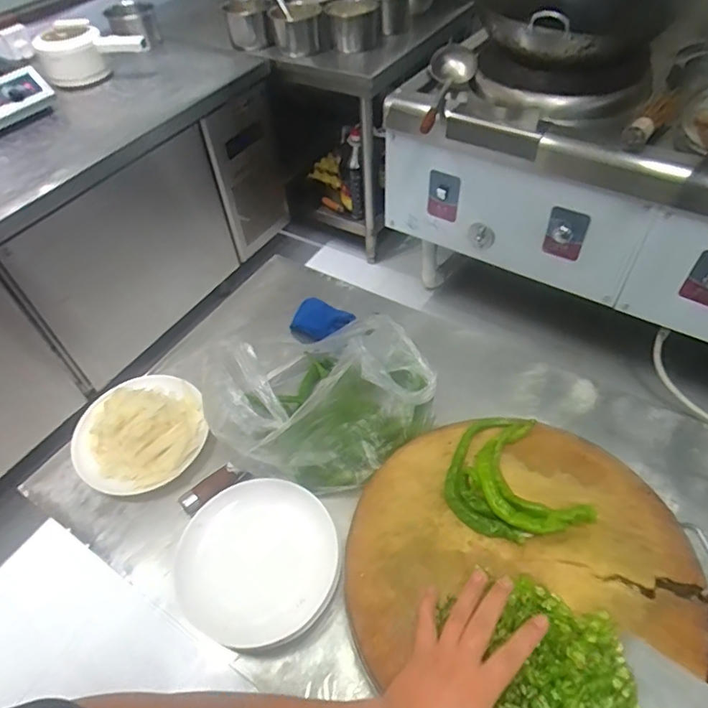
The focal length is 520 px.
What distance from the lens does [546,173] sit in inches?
53.33

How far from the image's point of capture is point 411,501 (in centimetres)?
61.4

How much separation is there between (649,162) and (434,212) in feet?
1.942

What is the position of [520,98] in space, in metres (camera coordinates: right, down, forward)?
(0.496, -0.762, 1.550)

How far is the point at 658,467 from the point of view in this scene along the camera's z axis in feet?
2.306

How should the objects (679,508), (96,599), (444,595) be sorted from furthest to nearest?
(96,599)
(679,508)
(444,595)

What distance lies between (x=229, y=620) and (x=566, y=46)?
57.25 inches

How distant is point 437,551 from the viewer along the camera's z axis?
578 mm

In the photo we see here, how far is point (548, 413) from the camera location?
76.4 centimetres

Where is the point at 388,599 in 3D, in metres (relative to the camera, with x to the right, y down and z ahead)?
(0.036, 0.257, 0.543)

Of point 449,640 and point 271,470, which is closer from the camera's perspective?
point 449,640

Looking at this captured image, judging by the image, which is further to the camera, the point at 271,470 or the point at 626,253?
the point at 626,253

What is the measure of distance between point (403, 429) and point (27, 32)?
2283mm

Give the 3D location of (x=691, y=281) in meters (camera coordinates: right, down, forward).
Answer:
(0.834, -0.179, 1.286)

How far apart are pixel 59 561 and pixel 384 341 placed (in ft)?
4.528

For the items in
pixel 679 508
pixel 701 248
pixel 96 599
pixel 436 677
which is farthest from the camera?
pixel 96 599

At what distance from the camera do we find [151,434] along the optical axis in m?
0.735

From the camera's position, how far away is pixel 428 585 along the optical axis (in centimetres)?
54.7

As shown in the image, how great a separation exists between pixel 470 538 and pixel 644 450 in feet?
1.050

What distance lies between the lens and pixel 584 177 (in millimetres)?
1293

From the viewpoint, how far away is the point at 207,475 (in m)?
0.727

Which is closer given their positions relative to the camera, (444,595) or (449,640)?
(449,640)

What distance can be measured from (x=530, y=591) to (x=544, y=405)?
309 mm
